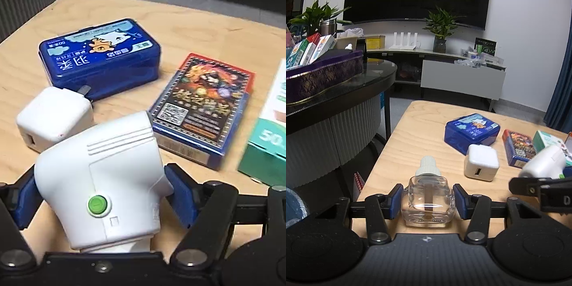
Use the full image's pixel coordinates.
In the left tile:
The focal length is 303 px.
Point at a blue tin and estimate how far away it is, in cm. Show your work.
Location: (101, 57)
Opposite edges: (48, 77), (159, 44)
Size in the image = √((159 − 48)² + (77 − 44)²) = 116 px
Real size ≈ 9.0 cm
Distance = focal length × real size / size in the image = 303 × 9.0 / 116 = 23.5 cm
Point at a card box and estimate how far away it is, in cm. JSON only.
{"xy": [203, 106], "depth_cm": 19.7}
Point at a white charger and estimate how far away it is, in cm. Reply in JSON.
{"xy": [55, 122], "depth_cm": 18.6}
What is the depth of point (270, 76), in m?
0.24
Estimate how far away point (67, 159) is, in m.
0.11
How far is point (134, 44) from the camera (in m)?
0.23
